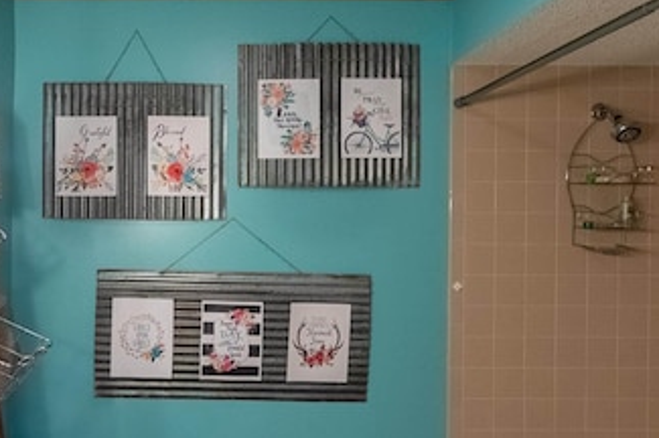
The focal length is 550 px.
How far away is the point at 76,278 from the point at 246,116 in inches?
34.8

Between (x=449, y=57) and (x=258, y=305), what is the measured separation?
1.17 meters

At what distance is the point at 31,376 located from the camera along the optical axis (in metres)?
1.90

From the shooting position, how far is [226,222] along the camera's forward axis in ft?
6.68

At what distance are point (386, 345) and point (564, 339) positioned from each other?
2.16 ft

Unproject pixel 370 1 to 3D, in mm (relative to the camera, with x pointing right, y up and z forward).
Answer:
(127, 804, 2134)

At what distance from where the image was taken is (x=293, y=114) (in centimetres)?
208

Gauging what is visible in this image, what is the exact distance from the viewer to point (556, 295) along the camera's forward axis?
2.24 metres

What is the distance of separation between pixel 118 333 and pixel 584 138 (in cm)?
188

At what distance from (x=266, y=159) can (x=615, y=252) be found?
1.34 m

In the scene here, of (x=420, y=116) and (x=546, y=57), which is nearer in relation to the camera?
(x=546, y=57)

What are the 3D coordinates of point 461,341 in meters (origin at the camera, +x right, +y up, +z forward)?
(0.46, -0.46, 2.17)

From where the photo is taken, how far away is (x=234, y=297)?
202cm

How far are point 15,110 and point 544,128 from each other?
198 cm

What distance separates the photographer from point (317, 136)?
2090 mm

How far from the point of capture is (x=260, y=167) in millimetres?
2054

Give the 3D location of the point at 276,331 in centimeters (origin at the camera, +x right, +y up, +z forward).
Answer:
(-21, -42, 205)

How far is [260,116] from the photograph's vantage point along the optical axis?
2061 mm

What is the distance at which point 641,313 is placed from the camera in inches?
90.5

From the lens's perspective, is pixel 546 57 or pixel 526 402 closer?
pixel 546 57

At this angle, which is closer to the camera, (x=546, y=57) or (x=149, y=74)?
(x=546, y=57)
